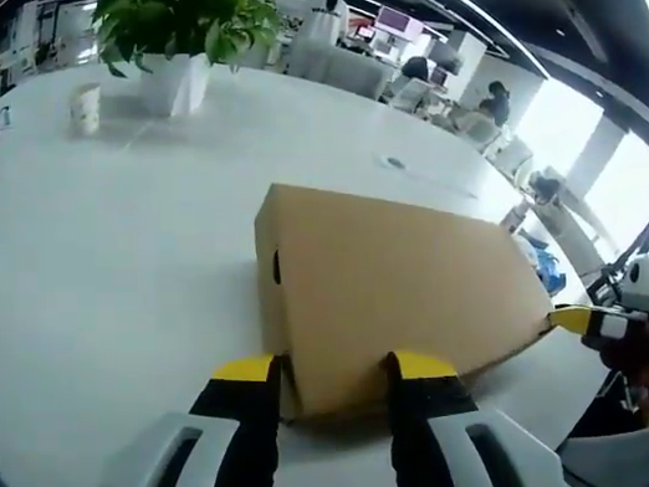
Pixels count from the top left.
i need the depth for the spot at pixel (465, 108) Roughly 241.0 centimeters from the viewpoint.
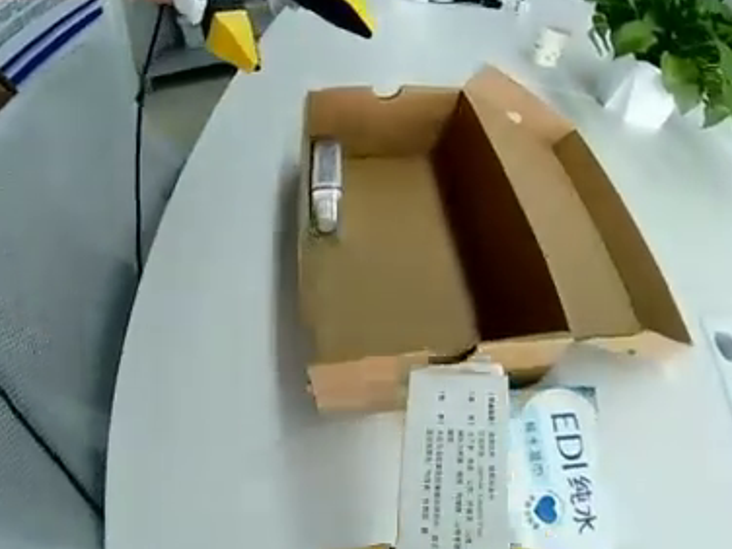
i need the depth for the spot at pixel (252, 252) Roughly 36.3 centimeters from the viewpoint.
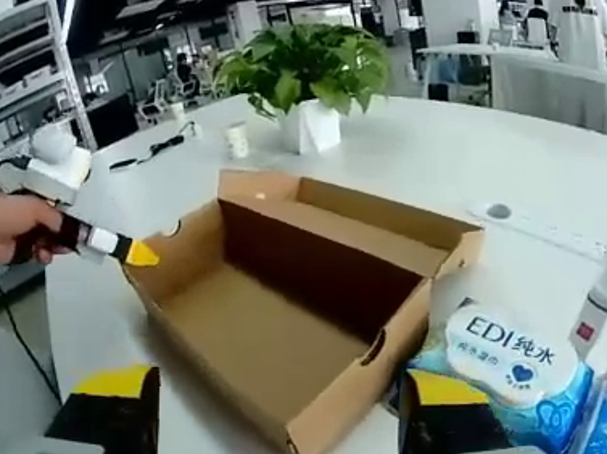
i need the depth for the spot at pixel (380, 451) Roughly 21.3 centimeters from the viewpoint.
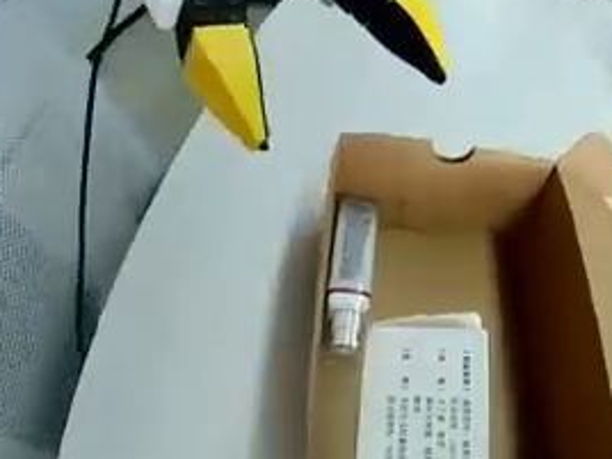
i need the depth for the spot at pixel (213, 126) Roughly 45.5 centimeters from the viewpoint.
